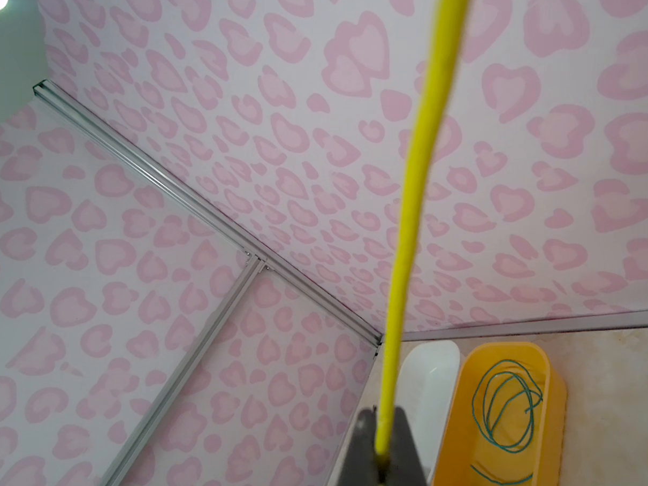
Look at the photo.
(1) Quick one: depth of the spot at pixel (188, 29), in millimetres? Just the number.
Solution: 535
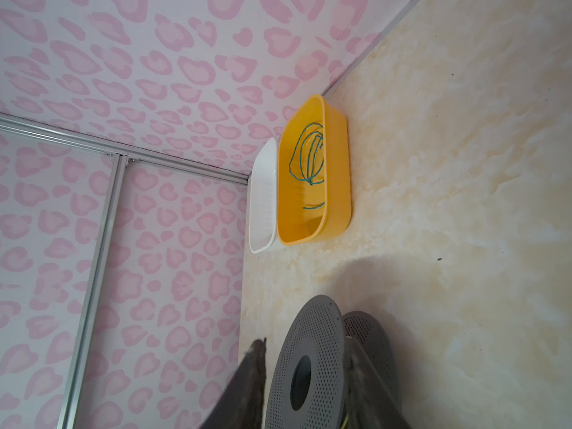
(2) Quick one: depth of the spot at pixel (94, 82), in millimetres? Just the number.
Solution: 566
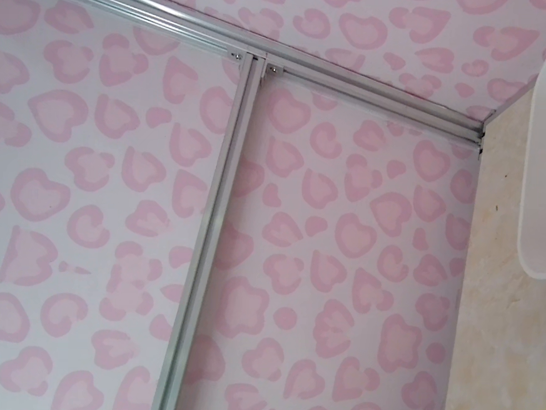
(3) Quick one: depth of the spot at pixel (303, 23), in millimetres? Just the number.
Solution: 669
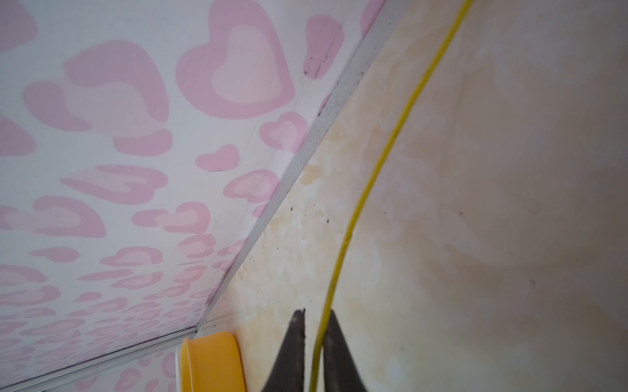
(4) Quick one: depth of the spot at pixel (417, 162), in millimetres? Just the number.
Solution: 104
